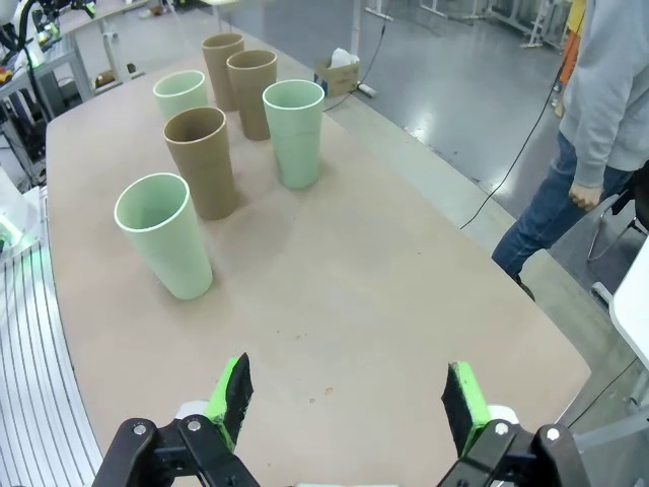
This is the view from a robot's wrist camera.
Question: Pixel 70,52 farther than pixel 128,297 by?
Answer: Something like 1121 millimeters.

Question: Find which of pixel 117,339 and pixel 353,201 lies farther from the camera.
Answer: My answer is pixel 353,201.

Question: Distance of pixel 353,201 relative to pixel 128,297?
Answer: Approximately 381 millimeters.

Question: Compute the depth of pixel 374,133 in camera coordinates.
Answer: That's 2219 millimeters.

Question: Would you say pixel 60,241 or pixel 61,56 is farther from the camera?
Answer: My answer is pixel 61,56.

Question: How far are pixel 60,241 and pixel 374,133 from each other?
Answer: That's roughly 2005 millimeters.

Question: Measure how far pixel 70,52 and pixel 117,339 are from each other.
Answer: 2179 millimeters or so.

